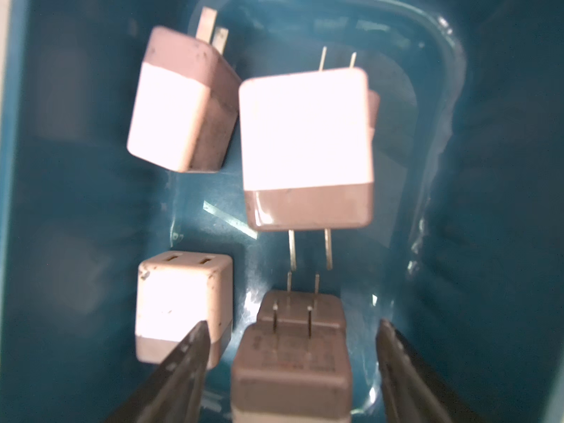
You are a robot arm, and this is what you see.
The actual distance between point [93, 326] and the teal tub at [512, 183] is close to 6.9 inches.
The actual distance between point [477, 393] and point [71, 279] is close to 6.0 inches.
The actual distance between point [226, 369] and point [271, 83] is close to 5.3 inches.
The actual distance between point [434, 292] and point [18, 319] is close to 6.2 inches.
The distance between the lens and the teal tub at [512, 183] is 3.0 inches.
